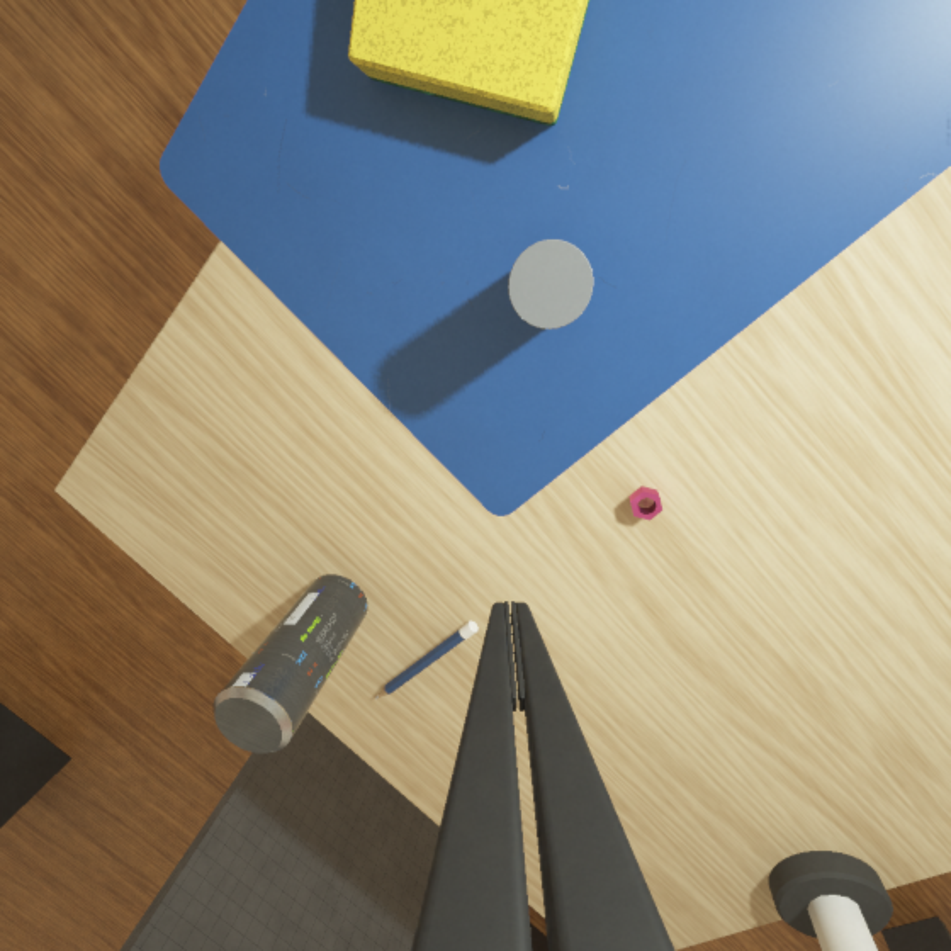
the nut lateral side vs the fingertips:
right
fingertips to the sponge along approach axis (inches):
8.6
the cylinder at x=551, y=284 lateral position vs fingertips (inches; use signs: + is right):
1.1
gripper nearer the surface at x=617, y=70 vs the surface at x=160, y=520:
surface at x=617, y=70
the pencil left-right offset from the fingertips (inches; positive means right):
-1.9
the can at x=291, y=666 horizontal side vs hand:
left
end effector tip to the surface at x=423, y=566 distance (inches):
10.4
